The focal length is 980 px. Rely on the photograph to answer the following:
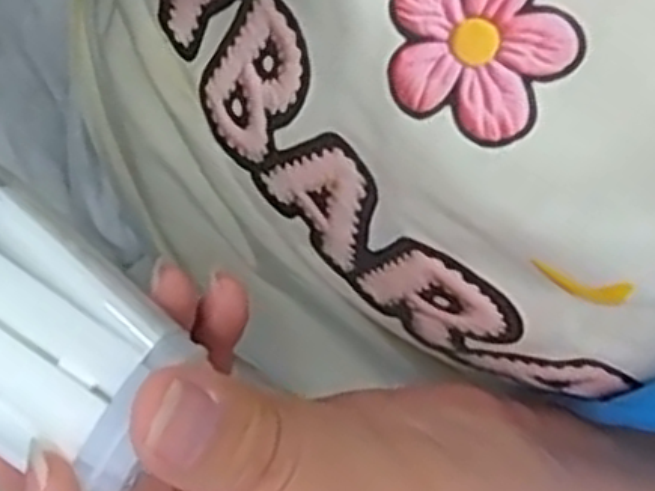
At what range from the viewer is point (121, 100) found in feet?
1.13

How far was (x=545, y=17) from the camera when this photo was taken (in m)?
0.19

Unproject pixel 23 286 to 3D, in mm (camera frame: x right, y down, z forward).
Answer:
(-57, 8, 177)

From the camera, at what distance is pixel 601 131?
0.594 ft

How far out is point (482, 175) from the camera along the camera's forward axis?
19.0 centimetres

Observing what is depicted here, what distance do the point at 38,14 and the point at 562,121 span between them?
0.28m

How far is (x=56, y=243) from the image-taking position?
0.18m

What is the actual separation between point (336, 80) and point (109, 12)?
0.514ft

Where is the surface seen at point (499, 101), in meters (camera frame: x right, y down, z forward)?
(0.030, -0.026, 0.187)

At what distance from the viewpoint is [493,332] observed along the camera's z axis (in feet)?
0.76

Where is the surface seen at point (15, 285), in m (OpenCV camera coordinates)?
(-0.058, 0.008, 0.176)

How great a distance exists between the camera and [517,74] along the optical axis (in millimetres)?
187

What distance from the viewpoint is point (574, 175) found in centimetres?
18.2

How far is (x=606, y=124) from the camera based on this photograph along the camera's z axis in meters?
0.18
